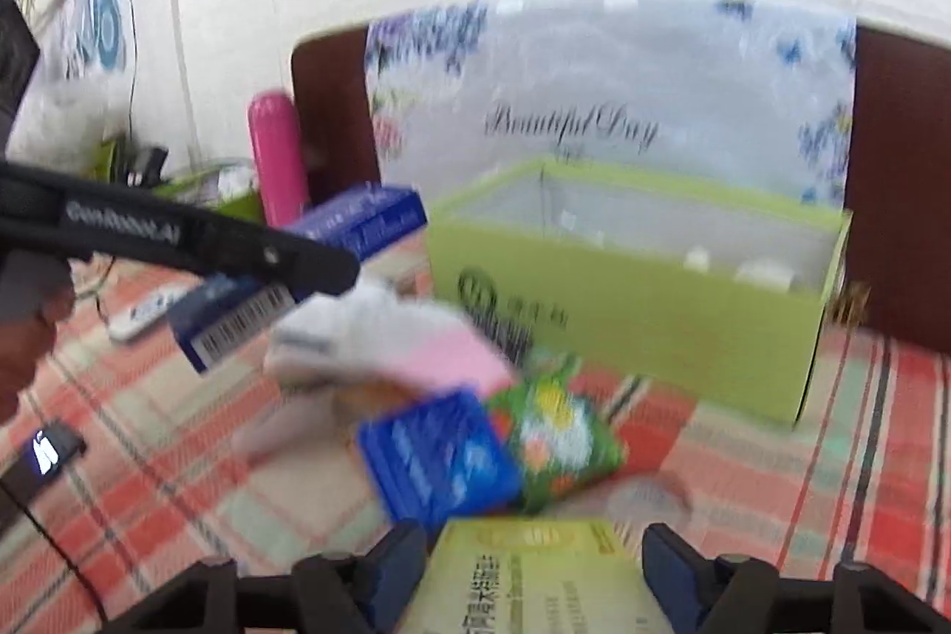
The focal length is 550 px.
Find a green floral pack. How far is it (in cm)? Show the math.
Location: (567, 436)
Edge pixels: (524, 376), (579, 489)
Apparent size = sqrt((579 - 524)^2 + (489 - 376)^2) = 126 px
Physical size ≈ 6.7 cm
Depth = focal length * physical size / apparent size = 550 * 6.7 / 126 = 29.2 cm
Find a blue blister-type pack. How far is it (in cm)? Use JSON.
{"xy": [441, 457], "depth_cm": 22.7}
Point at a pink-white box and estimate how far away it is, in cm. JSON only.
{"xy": [411, 355], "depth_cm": 30.7}
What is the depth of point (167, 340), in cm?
44.5
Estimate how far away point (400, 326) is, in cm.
32.9
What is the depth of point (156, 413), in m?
0.357
